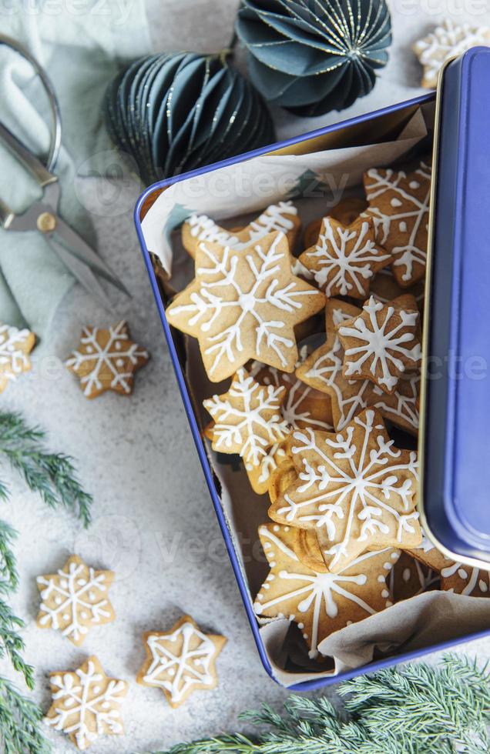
What's the grasp width for the dark green striped bauble at [184, 112]? Round it.
Answer:
8 centimetres
How big is the scissor blade at [85, 253] along its longest side? Round it.
Answer:
6 centimetres
Would the snowflake cookie at [352, 490] go between two walls 4 centimetres apart? True or false?
Answer:
False
Could you estimate how far the scissor blade at [85, 253] is from the camera? Round it.
Answer:
53 centimetres
Find the true width of the scissor blade at [85, 253]. Round it.
Answer:
1 centimetre
